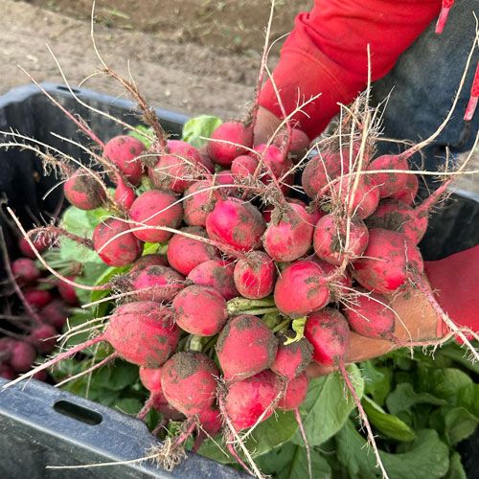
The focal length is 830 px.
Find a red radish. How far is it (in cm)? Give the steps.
Position in the image: (142, 333)
Endpoints: (107, 325), (177, 343)
Span in pixels = √((177 - 107)² + (343 - 325)²) = 72 px
True span ≈ 4.7 cm
Distance = focal length × true span / span in pixels = 830 × 4.7 / 72 = 54.2 cm
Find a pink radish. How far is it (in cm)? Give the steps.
Position in the image: (387, 262)
Endpoints: (358, 282), (413, 243)
Span in pixels = √((413 - 358)² + (282 - 243)²) = 67 px
True span ≈ 4.3 cm
Distance = focal length × true span / span in pixels = 830 × 4.3 / 67 = 53.3 cm
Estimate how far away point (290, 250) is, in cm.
52.1
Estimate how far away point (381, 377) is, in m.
0.78
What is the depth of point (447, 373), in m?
0.78
